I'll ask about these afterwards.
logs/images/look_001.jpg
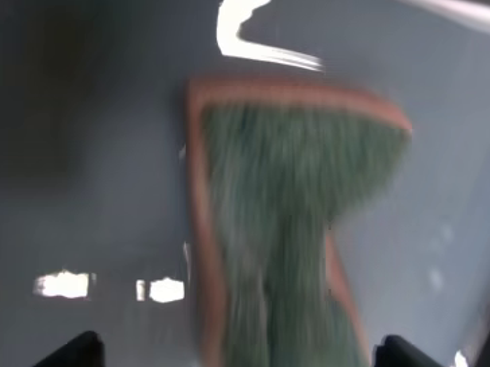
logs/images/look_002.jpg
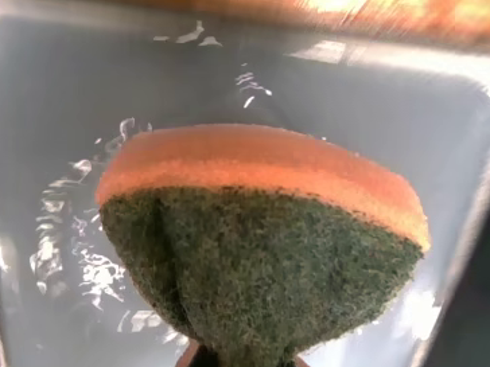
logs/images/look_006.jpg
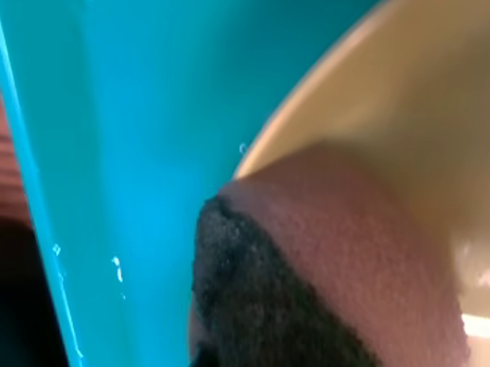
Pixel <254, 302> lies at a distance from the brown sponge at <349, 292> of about 1.6 cm.
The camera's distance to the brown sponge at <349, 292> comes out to 7.3 cm.
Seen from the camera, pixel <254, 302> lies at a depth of 7.3 cm.
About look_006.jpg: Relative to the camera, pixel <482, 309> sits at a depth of 9.2 cm.
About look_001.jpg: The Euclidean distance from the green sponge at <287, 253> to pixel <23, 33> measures 8.9 cm.
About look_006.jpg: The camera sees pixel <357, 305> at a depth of 7.2 cm.
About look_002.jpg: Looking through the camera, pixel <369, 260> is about 7.6 cm away.
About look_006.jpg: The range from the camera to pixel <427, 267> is 8.5 cm.
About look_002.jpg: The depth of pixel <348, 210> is 7.4 cm.
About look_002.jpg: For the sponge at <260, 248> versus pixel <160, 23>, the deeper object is pixel <160, 23>.
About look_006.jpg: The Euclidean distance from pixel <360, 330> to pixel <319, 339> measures 0.7 cm.
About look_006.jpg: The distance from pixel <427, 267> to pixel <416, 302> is 0.8 cm.
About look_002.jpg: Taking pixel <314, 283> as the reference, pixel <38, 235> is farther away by 7.9 cm.
